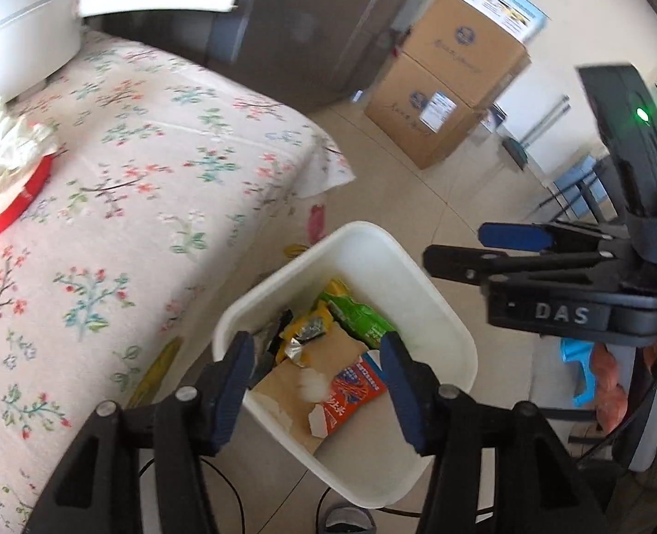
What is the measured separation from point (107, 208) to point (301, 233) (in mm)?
225

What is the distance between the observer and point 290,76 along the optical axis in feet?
1.691

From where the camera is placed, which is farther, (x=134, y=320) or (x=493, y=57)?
(x=493, y=57)

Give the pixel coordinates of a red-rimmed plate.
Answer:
(15, 202)

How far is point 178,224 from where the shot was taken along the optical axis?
157mm

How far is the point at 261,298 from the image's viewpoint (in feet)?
0.703

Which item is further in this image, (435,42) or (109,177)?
(435,42)

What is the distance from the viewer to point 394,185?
0.823 m

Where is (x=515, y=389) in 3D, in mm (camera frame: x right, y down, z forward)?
(594, 382, 692)

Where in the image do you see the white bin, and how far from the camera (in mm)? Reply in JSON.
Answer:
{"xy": [458, 345], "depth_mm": 308}

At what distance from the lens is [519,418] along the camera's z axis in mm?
58

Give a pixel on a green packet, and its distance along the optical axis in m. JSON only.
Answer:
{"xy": [356, 315], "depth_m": 0.373}

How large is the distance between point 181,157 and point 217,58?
13.01 inches

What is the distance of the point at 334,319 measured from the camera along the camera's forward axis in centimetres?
40.5

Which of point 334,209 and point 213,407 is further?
point 334,209

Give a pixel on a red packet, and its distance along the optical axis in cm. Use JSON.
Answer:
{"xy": [351, 392], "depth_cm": 38.8}

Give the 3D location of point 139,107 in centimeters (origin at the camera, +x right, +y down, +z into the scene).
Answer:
(-17.1, -14.7, 18.7)

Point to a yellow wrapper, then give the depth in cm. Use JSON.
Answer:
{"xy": [303, 329], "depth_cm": 37.0}

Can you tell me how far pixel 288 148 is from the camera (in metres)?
0.230

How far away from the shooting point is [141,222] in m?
0.147

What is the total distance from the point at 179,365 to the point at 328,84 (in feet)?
2.631

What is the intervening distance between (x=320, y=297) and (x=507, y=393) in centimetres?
70.3
